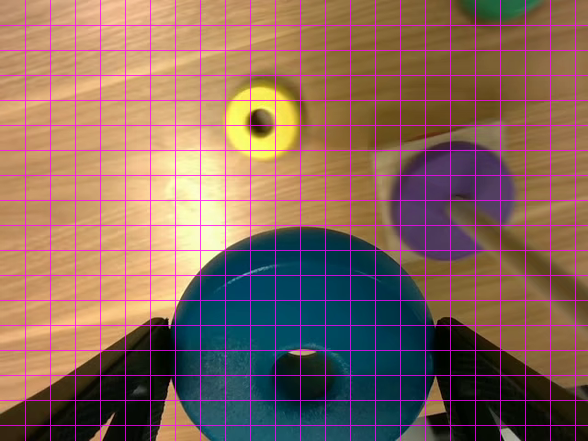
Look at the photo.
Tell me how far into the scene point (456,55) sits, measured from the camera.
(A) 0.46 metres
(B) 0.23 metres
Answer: B
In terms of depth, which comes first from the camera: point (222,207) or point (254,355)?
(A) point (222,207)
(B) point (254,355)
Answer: B
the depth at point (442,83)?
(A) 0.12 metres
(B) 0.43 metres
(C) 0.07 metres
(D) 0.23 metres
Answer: D
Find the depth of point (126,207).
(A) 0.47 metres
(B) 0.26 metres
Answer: B
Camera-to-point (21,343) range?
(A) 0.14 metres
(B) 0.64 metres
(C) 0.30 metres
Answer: C
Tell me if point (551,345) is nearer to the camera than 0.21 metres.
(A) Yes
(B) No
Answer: B
